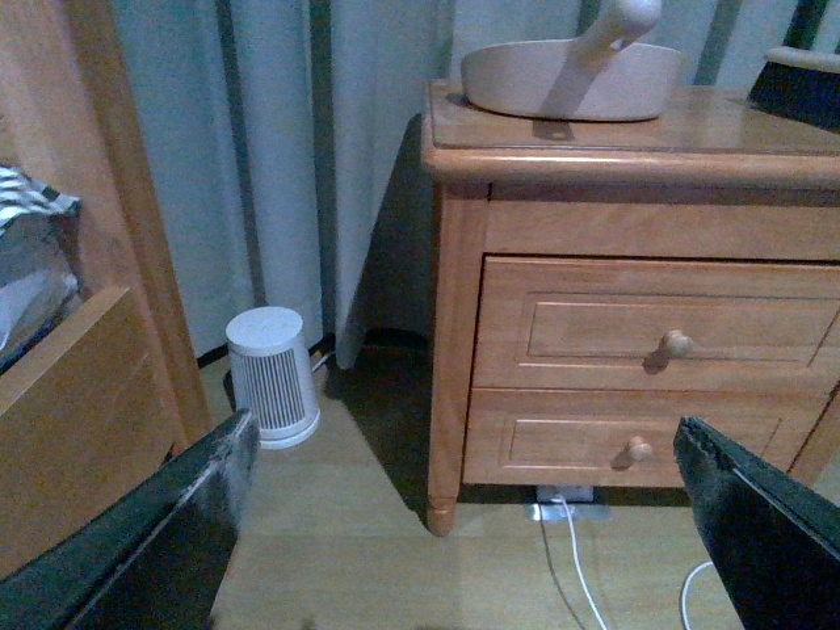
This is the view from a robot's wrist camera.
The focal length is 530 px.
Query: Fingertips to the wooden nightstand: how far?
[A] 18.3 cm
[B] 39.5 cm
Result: B
